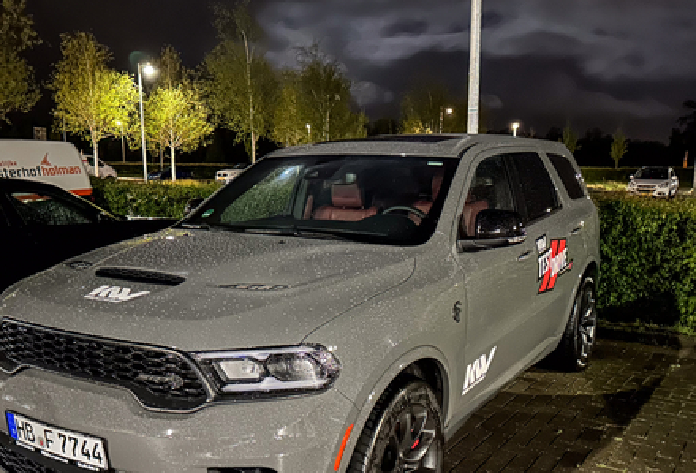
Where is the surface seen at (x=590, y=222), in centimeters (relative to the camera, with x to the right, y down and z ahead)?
(201, -11, 568)

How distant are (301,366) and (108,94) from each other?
38.1 metres

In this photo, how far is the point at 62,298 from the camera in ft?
9.35

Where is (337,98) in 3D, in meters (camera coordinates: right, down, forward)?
(-0.67, -8.65, 43.44)

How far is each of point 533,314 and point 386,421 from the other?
1949 millimetres

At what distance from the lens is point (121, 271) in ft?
10.2

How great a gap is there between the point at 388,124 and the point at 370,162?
73.8 m

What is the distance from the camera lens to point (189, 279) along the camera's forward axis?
9.54 feet

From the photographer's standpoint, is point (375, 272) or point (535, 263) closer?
point (375, 272)

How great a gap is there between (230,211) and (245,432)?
221cm

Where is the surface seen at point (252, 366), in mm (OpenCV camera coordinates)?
(-349, 472, 2445)

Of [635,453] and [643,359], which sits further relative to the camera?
[643,359]

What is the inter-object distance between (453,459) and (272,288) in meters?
2.01

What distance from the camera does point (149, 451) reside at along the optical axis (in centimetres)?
236

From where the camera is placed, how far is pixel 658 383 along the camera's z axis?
18.5 feet

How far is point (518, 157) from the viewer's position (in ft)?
15.4

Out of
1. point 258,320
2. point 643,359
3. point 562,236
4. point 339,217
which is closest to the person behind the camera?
point 258,320

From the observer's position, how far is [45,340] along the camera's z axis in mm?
2766

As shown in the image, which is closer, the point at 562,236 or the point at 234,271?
the point at 234,271

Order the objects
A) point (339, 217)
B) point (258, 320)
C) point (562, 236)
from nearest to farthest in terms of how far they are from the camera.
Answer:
point (258, 320) < point (339, 217) < point (562, 236)

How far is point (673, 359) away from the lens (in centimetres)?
634

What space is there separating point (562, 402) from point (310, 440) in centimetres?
328

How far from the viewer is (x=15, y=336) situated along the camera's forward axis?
2.90 m
